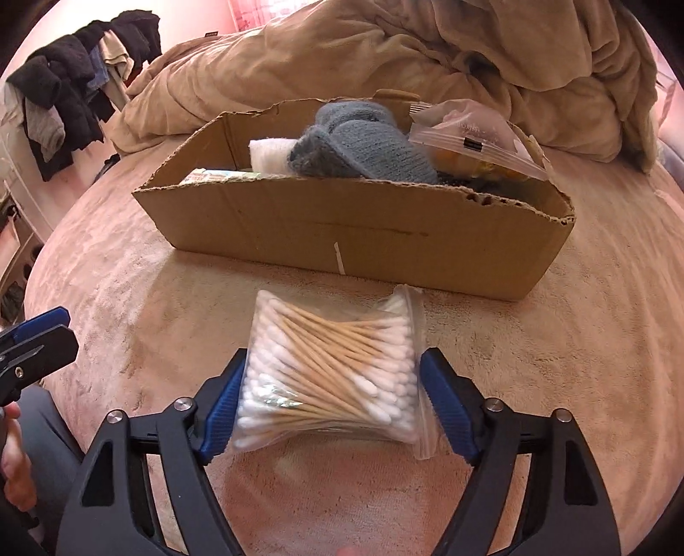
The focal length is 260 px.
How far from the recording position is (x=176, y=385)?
125 mm

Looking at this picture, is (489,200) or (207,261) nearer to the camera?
(489,200)

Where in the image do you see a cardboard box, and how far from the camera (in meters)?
(351, 239), 0.122 meters

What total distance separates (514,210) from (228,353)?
15.4 cm

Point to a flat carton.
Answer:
[213,175]

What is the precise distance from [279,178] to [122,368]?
0.17 meters

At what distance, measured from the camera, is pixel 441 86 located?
9.46 inches

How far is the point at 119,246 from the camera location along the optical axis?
0.21 meters

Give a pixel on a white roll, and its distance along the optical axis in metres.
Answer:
(269, 155), 0.175 metres

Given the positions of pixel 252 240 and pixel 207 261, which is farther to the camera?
pixel 207 261

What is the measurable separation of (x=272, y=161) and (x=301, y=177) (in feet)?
0.32

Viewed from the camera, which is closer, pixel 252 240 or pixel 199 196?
pixel 199 196

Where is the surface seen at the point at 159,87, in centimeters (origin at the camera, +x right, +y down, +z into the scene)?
(-38.5, -41.8, 35.2)

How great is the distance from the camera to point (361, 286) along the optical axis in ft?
0.49

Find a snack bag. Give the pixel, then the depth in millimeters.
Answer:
(475,137), 107 millimeters

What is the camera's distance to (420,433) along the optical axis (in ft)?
0.30

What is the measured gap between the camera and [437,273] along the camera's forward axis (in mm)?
127

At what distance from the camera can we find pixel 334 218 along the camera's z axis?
0.369 ft

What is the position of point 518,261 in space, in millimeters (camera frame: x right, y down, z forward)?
(84, -9, 102)

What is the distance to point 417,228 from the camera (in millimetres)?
105

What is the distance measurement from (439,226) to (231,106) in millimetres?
393
